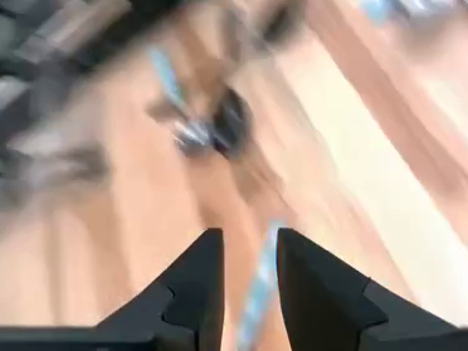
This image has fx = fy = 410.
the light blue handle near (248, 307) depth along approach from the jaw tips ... 171 mm
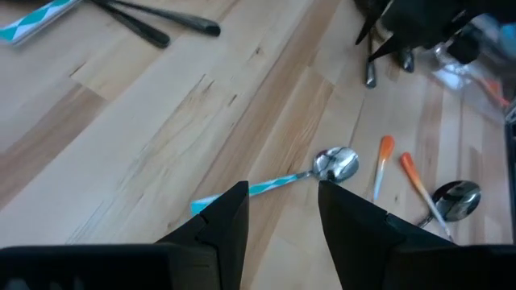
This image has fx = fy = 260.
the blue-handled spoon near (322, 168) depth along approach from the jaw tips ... 148 mm
